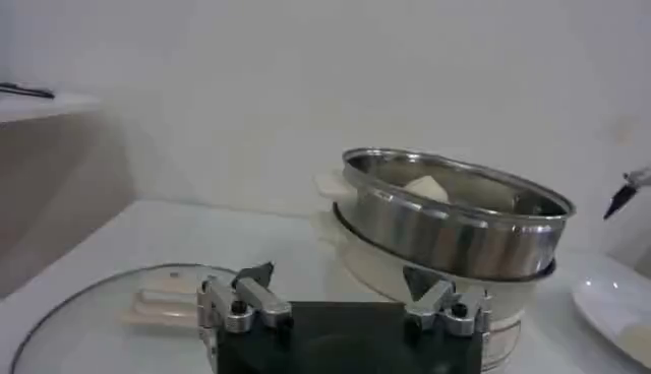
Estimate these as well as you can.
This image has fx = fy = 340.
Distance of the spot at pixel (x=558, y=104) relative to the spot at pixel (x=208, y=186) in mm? 792
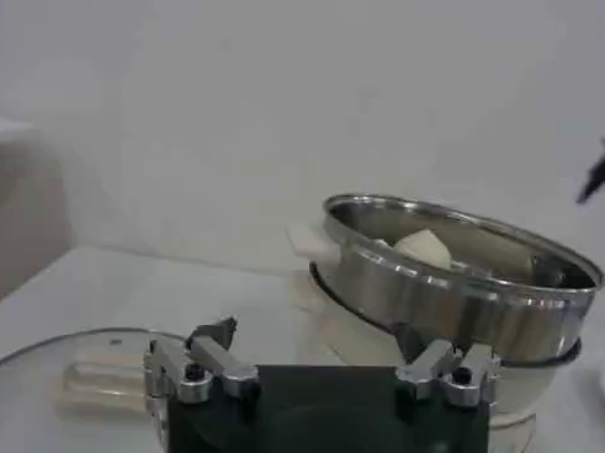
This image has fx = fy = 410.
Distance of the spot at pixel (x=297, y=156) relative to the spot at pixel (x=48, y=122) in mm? 435
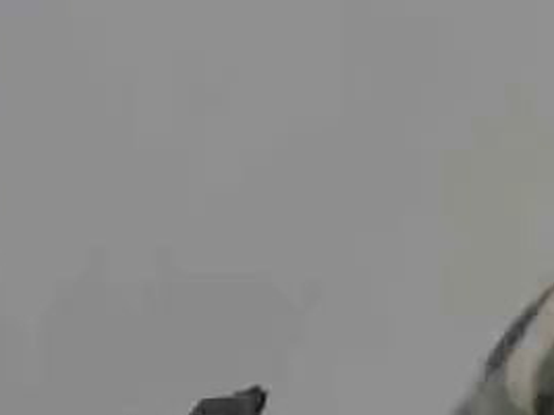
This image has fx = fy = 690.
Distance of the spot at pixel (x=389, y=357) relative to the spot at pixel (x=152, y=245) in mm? 227
